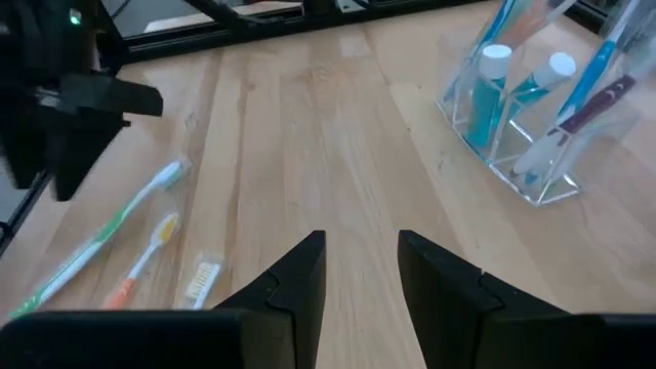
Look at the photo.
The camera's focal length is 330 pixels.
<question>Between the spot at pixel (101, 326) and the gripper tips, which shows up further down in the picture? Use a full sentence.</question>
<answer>The spot at pixel (101, 326) is further down in the picture.</answer>
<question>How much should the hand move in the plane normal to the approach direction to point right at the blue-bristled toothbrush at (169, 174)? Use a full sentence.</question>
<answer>The alignment correction needed for the blue-bristled toothbrush at (169, 174) in the tool frame is 18 centimeters left and 6 centimeters down.</answer>
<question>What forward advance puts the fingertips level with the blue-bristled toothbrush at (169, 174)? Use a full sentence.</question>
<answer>The along-axis distance from the fingertips to the blue-bristled toothbrush at (169, 174) works out to 24 centimeters.</answer>
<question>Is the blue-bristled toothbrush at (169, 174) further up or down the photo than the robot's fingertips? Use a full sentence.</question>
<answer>The blue-bristled toothbrush at (169, 174) is further up in the photo.</answer>
